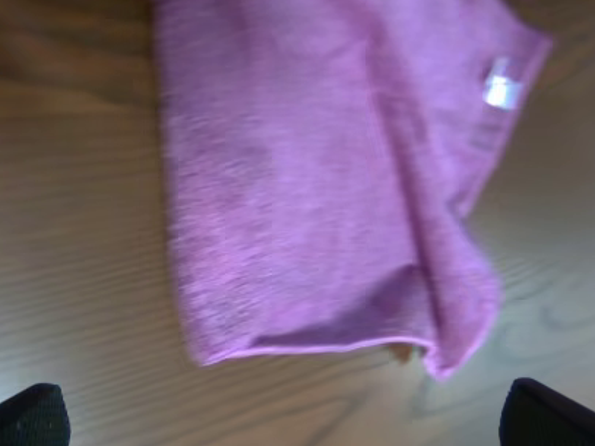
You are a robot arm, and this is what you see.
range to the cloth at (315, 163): 10.0 inches
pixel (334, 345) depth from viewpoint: 10.3 inches
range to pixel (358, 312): 10.9 inches
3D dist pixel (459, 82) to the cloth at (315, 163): 5.0 inches
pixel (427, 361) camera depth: 12.0 inches
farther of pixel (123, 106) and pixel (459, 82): Pixel (459, 82)
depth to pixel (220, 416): 9.5 inches
